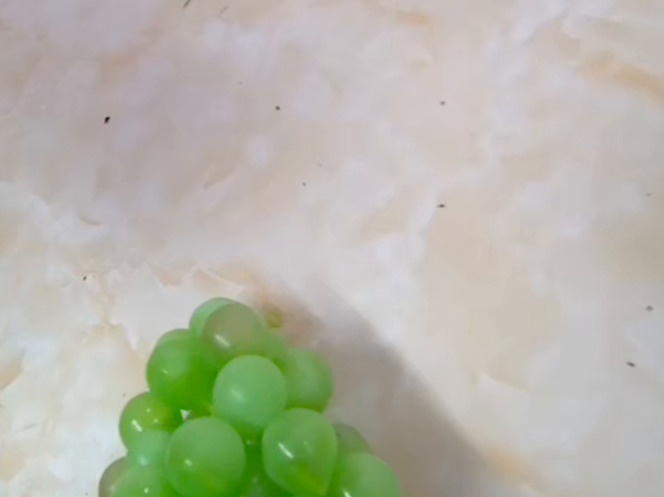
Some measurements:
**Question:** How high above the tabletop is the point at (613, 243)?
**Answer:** roughly 0.0 centimeters

